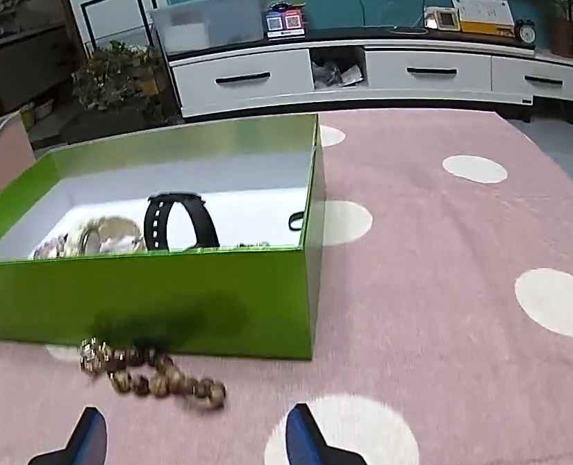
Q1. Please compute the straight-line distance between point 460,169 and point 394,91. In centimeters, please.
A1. 155

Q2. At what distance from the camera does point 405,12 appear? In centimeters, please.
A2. 190

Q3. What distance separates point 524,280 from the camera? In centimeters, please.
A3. 27

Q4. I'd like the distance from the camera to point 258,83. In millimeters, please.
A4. 1818

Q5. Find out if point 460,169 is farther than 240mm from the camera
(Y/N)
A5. Y

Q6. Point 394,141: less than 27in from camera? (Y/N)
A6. Y

